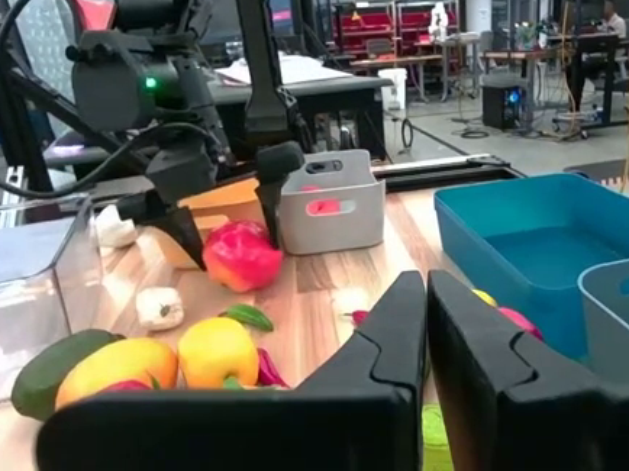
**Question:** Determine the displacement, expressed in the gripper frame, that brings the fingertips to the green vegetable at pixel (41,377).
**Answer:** Left by 23.5cm / down by 15.4cm / forward by 15.4cm.

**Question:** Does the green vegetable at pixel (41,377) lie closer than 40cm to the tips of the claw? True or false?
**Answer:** True.

